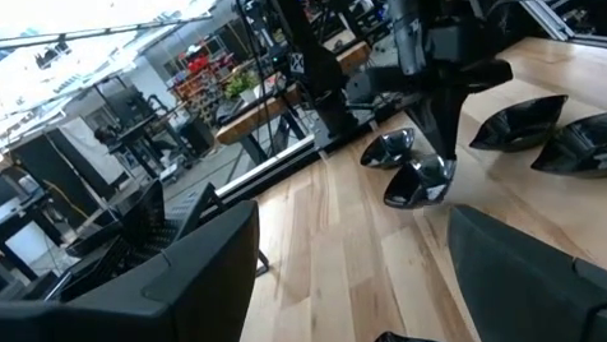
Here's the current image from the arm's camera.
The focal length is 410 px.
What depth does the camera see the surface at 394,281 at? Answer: roughly 37.9 centimetres
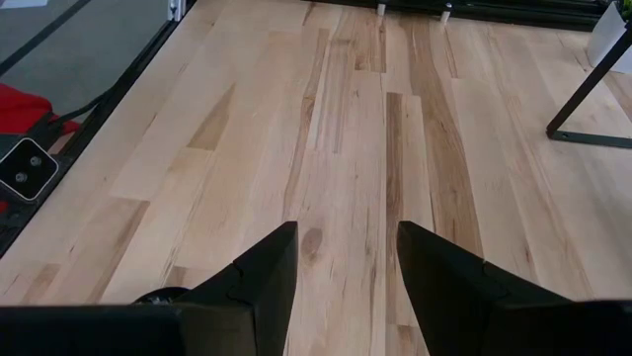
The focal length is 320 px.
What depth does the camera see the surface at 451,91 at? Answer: roughly 42.0 centimetres
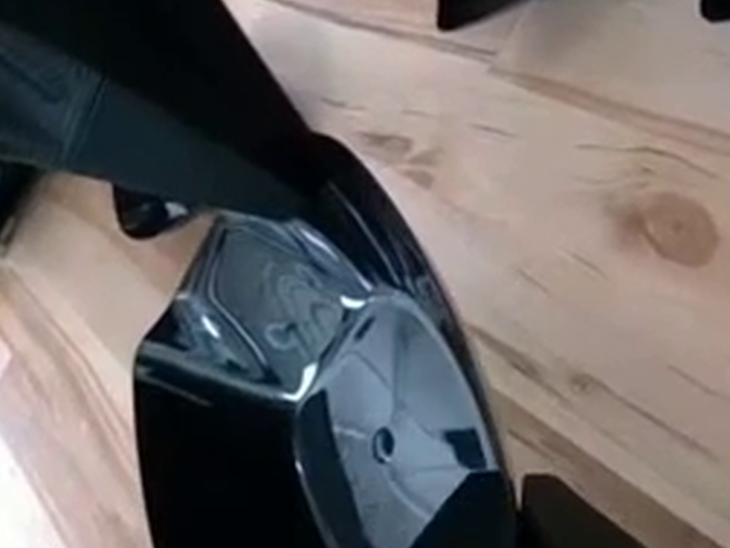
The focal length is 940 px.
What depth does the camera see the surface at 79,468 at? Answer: roughly 42.7 centimetres
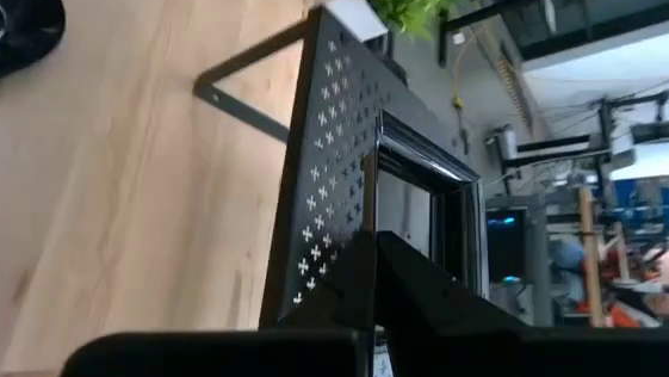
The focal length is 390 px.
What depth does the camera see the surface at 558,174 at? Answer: roughly 382.0 centimetres
